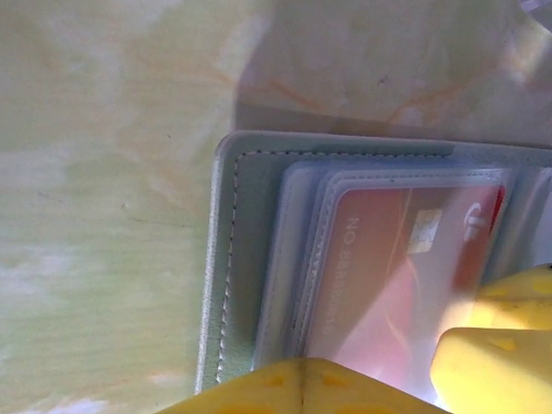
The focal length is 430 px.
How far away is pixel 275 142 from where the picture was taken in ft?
0.267

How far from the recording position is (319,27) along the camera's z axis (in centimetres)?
7.8

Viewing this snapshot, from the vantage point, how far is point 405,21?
3.36 inches

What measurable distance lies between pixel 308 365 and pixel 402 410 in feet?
0.073

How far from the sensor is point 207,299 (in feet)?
0.288

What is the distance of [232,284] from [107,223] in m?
0.027

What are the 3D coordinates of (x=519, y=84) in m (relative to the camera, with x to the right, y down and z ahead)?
(0.062, -0.031, 0.107)

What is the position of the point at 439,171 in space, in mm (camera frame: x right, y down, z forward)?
(36, -8, 93)

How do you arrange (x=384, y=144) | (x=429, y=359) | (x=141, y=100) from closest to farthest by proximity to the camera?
(x=141, y=100)
(x=384, y=144)
(x=429, y=359)

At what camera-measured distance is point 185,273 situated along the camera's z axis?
8.4 cm

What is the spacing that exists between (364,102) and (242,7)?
31 mm

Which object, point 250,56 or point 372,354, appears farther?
point 372,354

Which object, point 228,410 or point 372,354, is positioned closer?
point 228,410

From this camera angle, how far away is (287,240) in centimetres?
8.3

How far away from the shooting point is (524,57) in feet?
0.341

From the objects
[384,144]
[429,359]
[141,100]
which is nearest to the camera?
[141,100]

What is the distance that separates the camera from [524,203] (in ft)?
0.386

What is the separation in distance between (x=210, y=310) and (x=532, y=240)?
10.1 centimetres

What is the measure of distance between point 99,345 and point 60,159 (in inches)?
1.41

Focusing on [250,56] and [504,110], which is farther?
[504,110]

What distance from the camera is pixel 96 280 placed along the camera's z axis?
77 mm

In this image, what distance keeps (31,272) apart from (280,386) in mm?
46

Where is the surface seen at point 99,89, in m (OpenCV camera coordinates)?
(-0.026, -0.018, 0.066)
